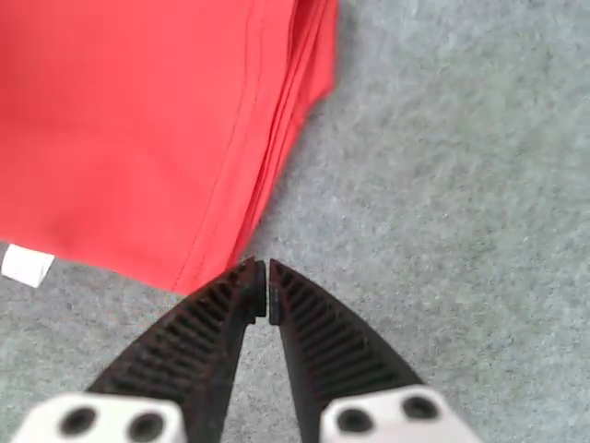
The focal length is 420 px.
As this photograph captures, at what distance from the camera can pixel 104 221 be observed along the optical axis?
0.664 ft

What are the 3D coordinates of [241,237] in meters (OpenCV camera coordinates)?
(-0.023, 0.010, 0.201)

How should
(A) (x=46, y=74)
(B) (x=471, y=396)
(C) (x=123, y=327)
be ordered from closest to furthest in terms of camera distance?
(A) (x=46, y=74) < (C) (x=123, y=327) < (B) (x=471, y=396)

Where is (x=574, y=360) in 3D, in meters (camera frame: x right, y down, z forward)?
(0.171, 0.086, 0.252)

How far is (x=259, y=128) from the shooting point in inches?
7.52

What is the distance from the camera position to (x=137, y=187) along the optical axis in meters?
0.201

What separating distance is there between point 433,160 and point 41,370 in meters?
0.230

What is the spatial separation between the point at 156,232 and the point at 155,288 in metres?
0.031

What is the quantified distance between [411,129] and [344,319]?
0.136 metres

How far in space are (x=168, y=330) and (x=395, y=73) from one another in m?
0.164

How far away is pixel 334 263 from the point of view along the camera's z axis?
22.3 centimetres

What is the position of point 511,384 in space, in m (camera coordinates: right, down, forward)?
(0.132, 0.100, 0.250)

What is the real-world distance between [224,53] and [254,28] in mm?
18

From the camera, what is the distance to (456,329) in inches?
9.41

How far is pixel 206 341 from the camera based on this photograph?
9.7cm

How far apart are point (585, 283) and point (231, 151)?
214 millimetres

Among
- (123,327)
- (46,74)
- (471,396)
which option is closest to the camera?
(46,74)

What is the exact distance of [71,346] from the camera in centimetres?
21.7

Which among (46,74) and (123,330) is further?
(123,330)

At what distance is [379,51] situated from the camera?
0.202 m

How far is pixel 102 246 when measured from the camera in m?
0.204

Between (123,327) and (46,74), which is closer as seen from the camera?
(46,74)
